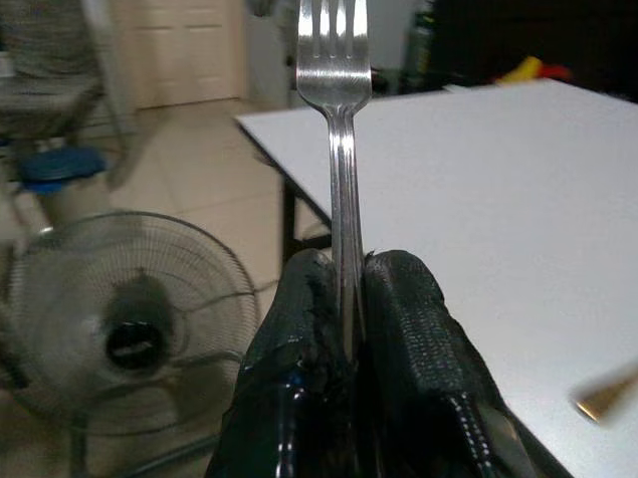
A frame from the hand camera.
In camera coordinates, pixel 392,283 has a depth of 7.5 cm.
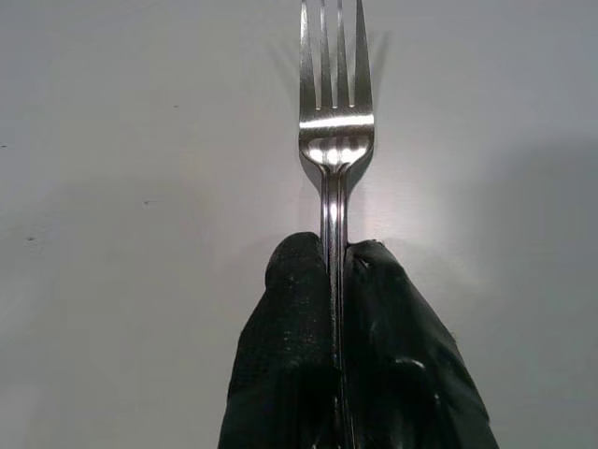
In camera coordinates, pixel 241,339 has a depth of 6.7 cm.
